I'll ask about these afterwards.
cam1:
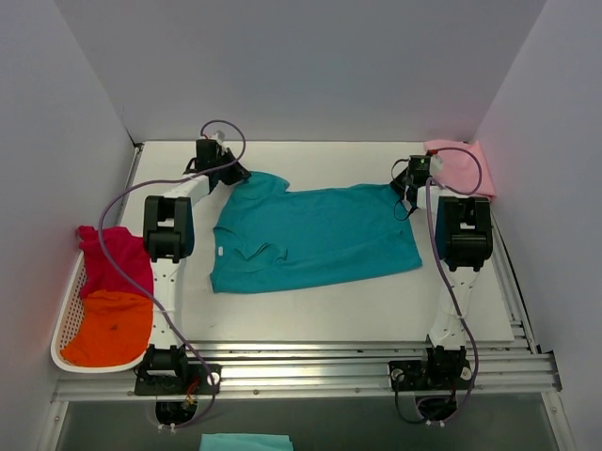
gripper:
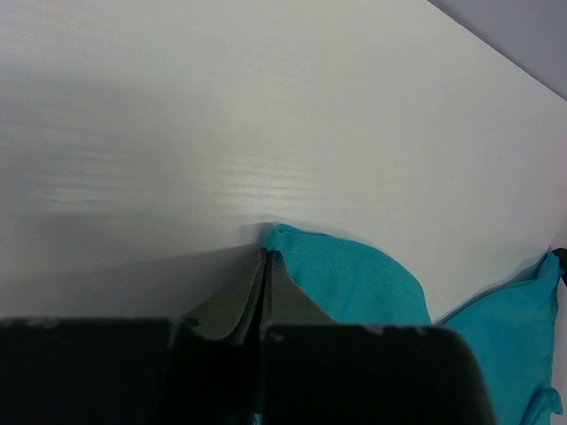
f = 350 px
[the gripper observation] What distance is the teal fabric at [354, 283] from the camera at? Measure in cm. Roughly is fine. 19cm
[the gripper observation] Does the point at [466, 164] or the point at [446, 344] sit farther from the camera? the point at [466, 164]
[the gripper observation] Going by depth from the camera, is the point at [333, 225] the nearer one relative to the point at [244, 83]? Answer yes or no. no
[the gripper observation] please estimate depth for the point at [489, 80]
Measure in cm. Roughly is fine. 29cm
